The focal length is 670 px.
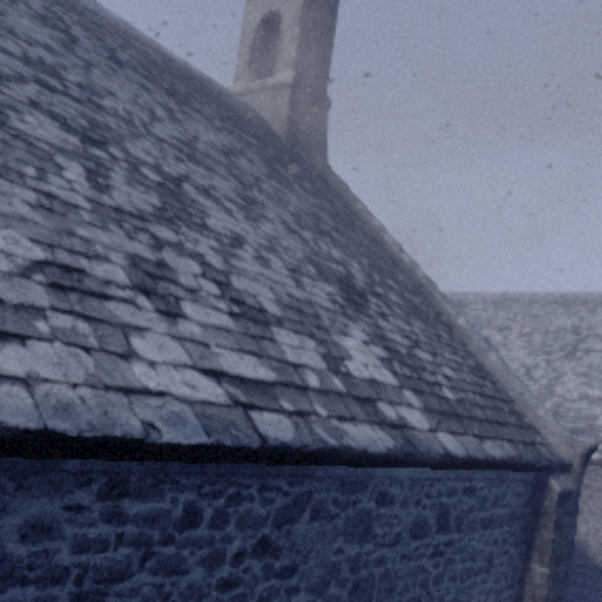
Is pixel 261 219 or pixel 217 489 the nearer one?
pixel 217 489

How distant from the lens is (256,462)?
459cm

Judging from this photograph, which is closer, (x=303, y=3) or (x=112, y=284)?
(x=112, y=284)

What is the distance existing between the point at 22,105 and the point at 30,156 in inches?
35.0

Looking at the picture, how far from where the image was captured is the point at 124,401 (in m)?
3.93

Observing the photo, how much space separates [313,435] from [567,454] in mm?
6643

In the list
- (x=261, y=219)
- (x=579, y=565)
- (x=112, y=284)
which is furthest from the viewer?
(x=579, y=565)

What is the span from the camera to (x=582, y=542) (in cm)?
1778

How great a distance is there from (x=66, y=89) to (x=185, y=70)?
5.46 meters

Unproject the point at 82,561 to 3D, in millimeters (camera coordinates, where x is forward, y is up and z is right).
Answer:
(3690, -1477, -1223)

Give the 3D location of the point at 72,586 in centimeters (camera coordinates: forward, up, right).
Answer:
(363, -160, -127)

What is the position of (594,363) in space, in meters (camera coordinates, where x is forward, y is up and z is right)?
(21.72, -2.15, 9.76)

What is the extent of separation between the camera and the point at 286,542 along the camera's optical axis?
5.09 meters

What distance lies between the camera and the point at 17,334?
12.4ft

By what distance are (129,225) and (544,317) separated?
2223 centimetres

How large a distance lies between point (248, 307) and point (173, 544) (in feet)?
8.46

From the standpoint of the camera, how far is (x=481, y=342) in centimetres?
1153

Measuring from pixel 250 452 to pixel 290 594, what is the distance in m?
1.47

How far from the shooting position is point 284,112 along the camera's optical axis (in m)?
13.9

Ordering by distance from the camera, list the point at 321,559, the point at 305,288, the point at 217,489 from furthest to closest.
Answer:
1. the point at 305,288
2. the point at 321,559
3. the point at 217,489

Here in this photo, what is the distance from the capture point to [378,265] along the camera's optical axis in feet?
37.4

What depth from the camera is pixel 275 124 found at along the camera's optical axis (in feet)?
45.7

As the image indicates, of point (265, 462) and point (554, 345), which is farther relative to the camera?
point (554, 345)
